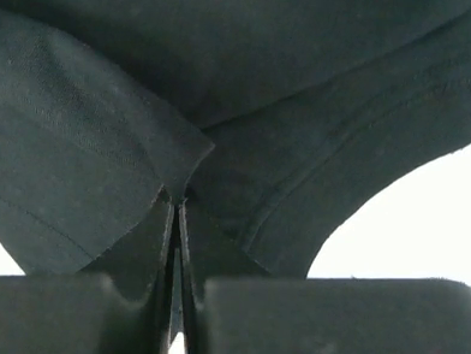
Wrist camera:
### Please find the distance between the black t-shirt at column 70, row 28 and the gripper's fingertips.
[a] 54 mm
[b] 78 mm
b

